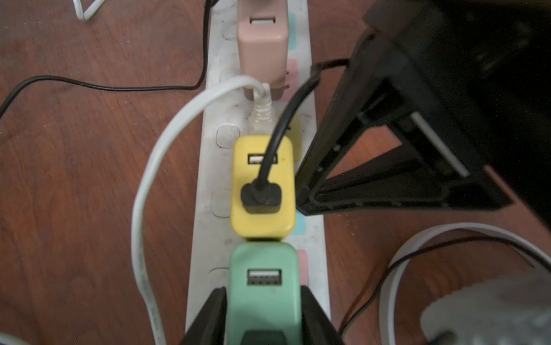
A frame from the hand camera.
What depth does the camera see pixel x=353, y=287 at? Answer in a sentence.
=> The range from the camera to pixel x=353, y=287 is 141 mm.
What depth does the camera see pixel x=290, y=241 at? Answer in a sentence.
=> The range from the camera to pixel x=290, y=241 is 117 mm.
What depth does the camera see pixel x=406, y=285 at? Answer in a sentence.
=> The range from the camera to pixel x=406, y=285 is 144 mm.
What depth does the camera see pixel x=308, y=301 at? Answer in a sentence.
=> The range from the camera to pixel x=308, y=301 is 80 mm.
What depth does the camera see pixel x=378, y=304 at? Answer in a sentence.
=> The range from the camera to pixel x=378, y=304 is 140 mm.
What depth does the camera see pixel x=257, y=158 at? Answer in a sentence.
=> The range from the camera to pixel x=257, y=158 is 79 mm.
